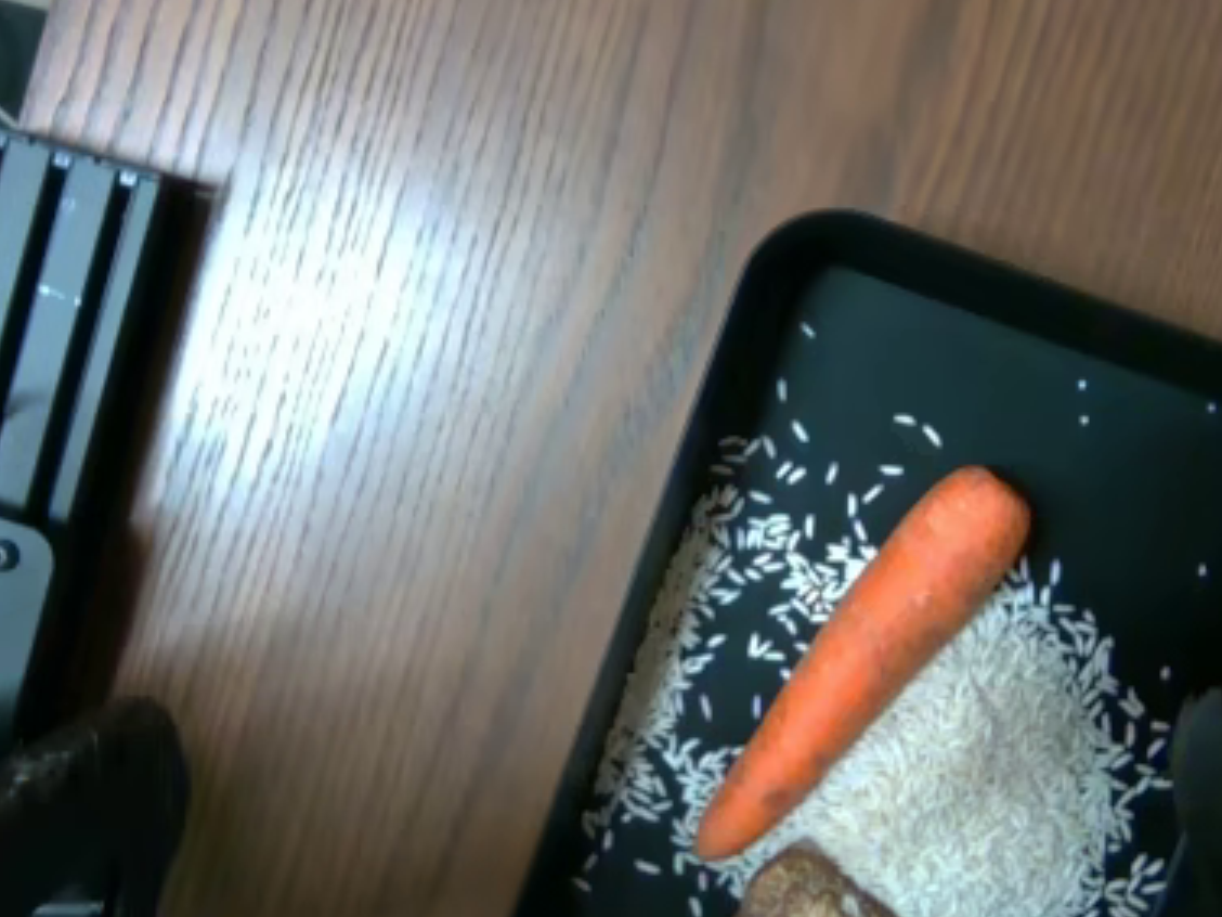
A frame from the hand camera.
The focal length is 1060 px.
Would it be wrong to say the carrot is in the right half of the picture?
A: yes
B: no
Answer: B
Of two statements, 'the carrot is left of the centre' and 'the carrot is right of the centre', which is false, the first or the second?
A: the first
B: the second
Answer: A
